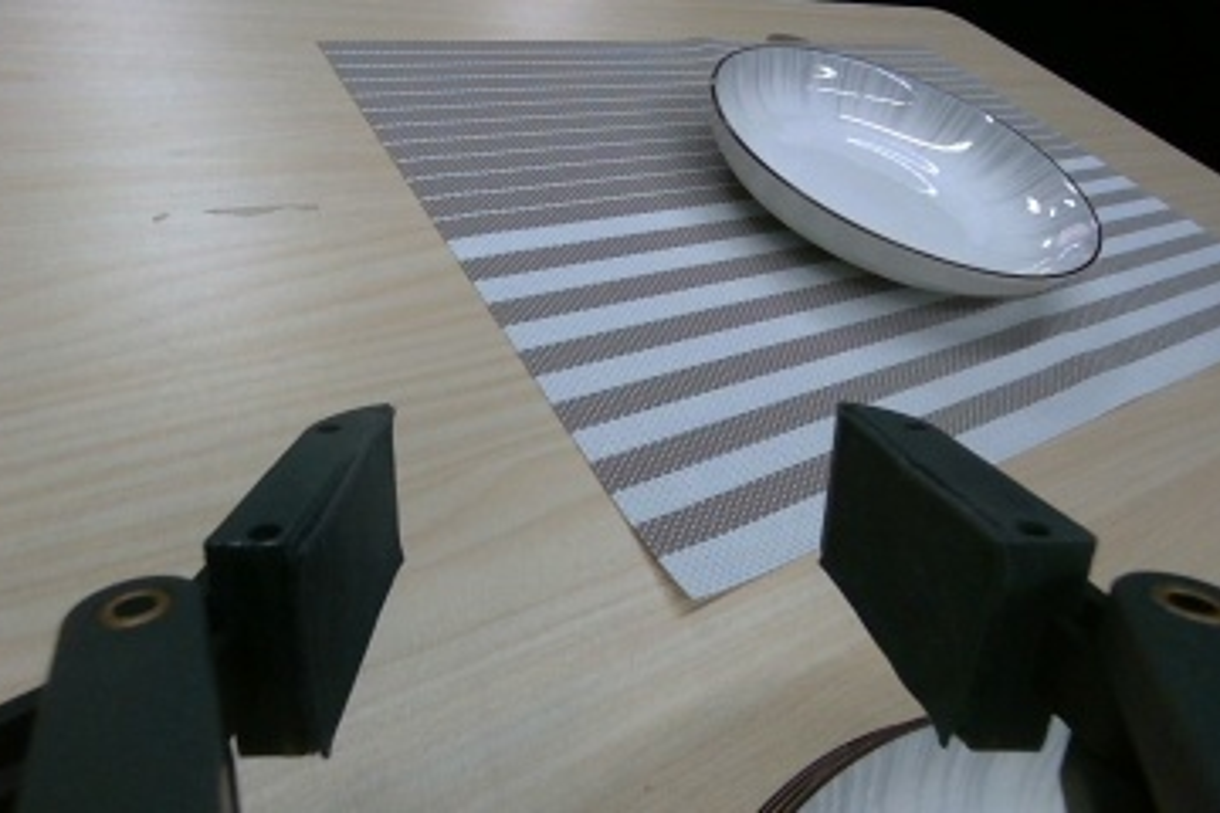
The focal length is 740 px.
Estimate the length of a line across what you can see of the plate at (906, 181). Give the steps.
Actual size ≈ 17.1 cm
Opposite edges: (714, 85), (1081, 268)
Apparent size = √((1081 - 714)² + (268 - 85)²) = 410 px
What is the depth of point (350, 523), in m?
0.08
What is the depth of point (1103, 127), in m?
0.52
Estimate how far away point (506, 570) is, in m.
0.18
